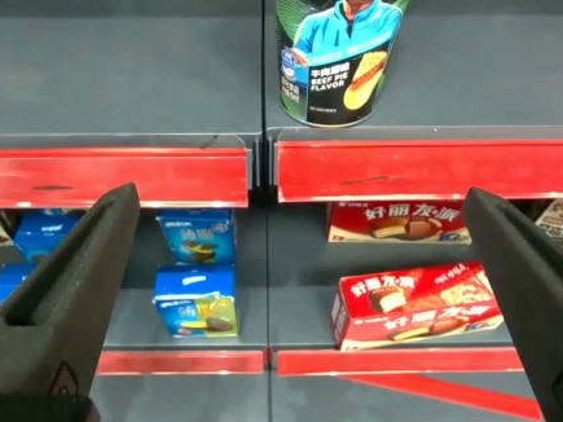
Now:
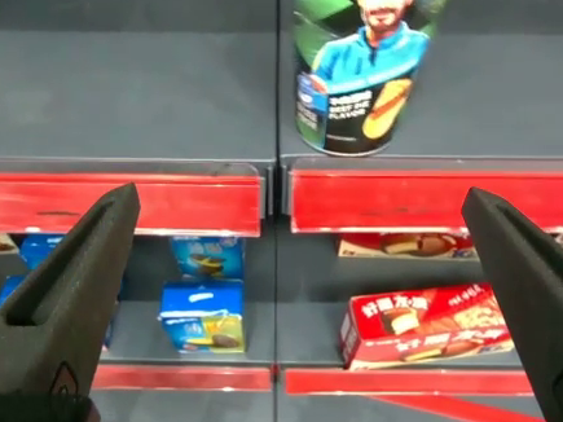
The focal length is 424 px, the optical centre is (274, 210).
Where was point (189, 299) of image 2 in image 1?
[182, 282]
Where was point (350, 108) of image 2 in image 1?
[330, 79]
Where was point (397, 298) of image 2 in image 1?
[385, 277]
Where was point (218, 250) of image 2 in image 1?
[210, 236]
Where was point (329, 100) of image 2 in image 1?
[310, 72]
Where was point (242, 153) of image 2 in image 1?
[230, 127]
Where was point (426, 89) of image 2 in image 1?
[402, 62]
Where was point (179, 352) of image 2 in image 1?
[174, 337]
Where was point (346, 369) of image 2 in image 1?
[337, 349]
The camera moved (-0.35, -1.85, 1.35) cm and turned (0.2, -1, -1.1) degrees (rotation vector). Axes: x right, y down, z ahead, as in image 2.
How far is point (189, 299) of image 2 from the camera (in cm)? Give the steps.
In image 1: (182, 282)
Lens distortion: small
Corrected for the turn = (182, 282) rotated by (-0.2, 1, 1.1) degrees = (188, 282)
Disparity in y = 282 - 299 = -17 px
Pixels from centre = 282 - 210 = 72 px
Depth = (focal length × move down - pixels from centre × move ahead) / disparity = (424 × (-1.85) - 72 × 1.35) / (-17) = (-784.4 - 97.2) / (-17) = -881.6 / (-17) = 51.9 cm
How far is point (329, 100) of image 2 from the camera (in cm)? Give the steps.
In image 1: (310, 72)
Lens distortion: small
Corrected for the turn = (310, 72) rotated by (-0.2, 1, 1.1) degrees = (320, 74)
Disparity in y = 74 - 100 = -26 px
Pixels from centre = 74 - 210 = -136 px
Depth = (focal length × move down - pixels from centre × move ahead) / disparity = (424 × (-1.85) - (-136) × 1.35) / (-26) = (-784.4 - (-183.6)) / (-26) = -600.8 / (-26) = 23.1 cm
